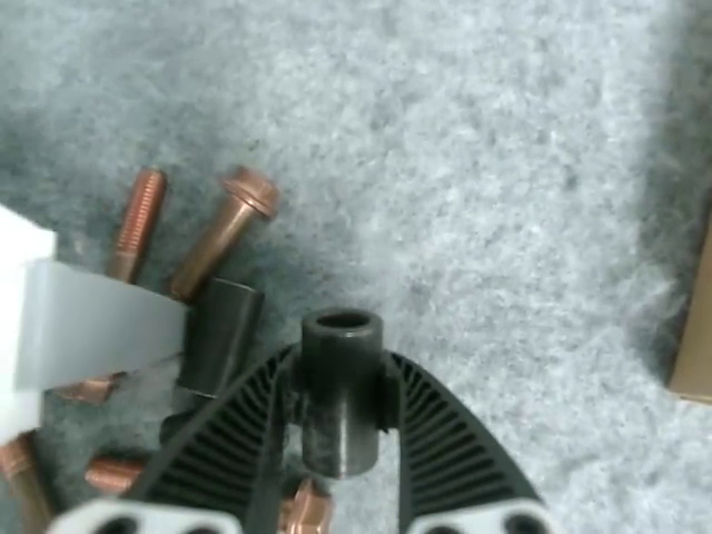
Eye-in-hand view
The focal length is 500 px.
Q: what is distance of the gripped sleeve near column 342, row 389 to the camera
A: approximately 11.3 cm
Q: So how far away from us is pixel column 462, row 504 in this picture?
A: approximately 7.7 cm
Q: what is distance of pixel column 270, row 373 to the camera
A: approximately 11.2 cm
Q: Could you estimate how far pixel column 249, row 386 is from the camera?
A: approximately 10.6 cm
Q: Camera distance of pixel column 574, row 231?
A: approximately 15.8 cm
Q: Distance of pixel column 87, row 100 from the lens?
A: approximately 17.3 cm
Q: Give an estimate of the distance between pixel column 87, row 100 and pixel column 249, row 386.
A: approximately 12.8 cm
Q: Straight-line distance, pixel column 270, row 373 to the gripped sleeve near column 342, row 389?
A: approximately 1.6 cm
